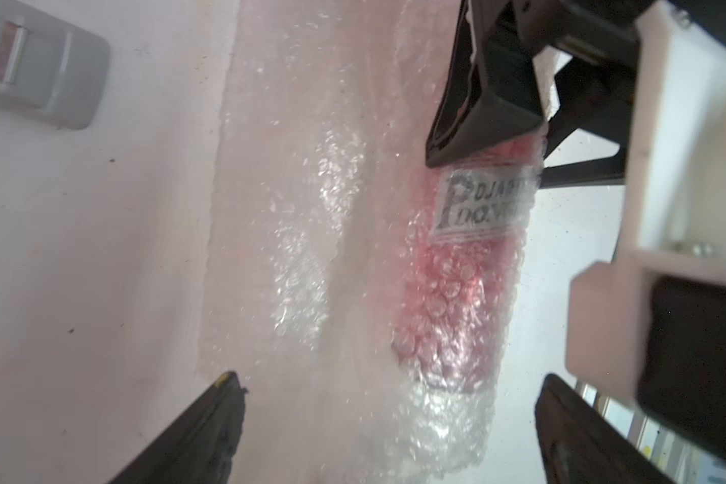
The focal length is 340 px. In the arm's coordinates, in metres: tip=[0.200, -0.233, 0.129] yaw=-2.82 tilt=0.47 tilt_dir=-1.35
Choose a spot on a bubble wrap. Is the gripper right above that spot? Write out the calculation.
Bubble wrap: pixel (327, 254)
Where the gripper would land: (374, 287)
Error right in the picture: about -0.028 m
Error up in the picture: about 0.020 m
Picture right, in the arm's axes = (cos(yaw), sin(yaw)) = (cos(-2.82), sin(-2.82)) = (-0.949, -0.316)
Picture up, in the arm's axes = (-sin(yaw), cos(yaw)) = (0.316, -0.949)
Move = error right * picture right + error up * picture up = -0.028 * (-0.949, -0.316) + 0.020 * (0.316, -0.949) = (0.033, -0.010) m
Goal = tip + move = (0.200, -0.233) + (0.033, -0.010) = (0.233, -0.243) m
Distance to move = sqrt(0.033^2 + (-0.010)^2) = 0.034 m
Lined up (within 0.02 m)? 0.034 >= 0.02, so no
